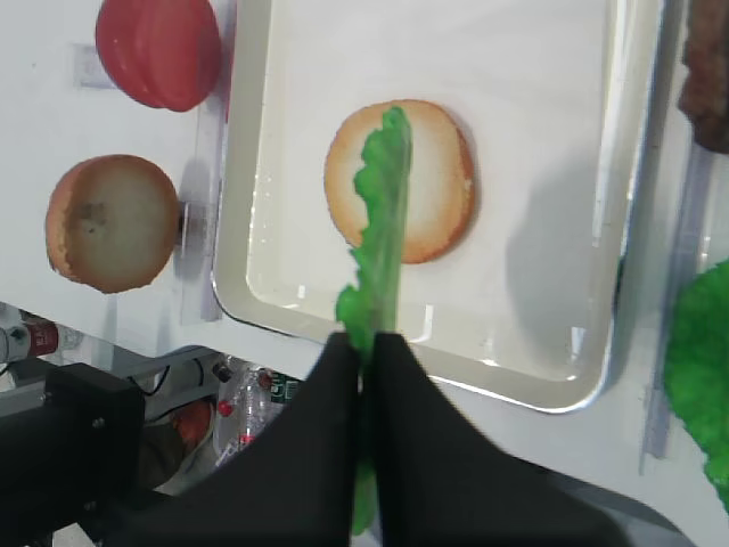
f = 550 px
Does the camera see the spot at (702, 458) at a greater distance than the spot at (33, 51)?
no
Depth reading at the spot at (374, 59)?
13.7in
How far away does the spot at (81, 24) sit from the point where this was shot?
18.6in
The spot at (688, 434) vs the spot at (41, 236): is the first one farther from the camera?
no
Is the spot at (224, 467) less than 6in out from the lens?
yes
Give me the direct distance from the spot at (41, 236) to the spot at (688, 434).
20.4in
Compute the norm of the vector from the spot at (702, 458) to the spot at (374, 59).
11.1in
